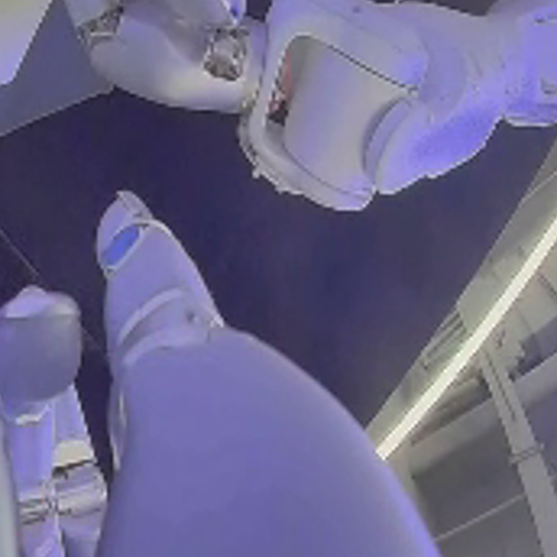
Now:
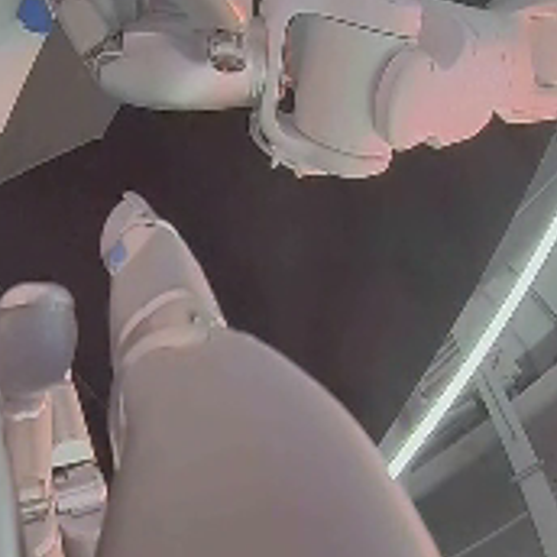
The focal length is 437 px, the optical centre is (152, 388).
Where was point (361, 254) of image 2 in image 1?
[367, 222]
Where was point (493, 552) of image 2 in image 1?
[488, 531]
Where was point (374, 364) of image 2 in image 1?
[375, 336]
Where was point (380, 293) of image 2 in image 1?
[385, 262]
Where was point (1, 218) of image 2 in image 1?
[9, 170]
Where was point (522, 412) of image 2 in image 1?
[524, 395]
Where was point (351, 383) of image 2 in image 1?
[352, 350]
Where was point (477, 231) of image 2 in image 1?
[485, 208]
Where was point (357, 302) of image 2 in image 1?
[362, 270]
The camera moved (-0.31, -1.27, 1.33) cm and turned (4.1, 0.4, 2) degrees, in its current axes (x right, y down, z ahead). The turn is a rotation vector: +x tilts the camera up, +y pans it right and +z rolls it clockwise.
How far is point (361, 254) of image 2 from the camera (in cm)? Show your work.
Same point in image 1: (367, 222)
Lens distortion: too large to triangulate
Estimated depth ≈ 113.2 cm
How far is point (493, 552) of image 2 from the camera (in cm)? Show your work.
Same point in image 1: (488, 531)
Lens distortion: too large to triangulate
Estimated depth ≈ 223.9 cm
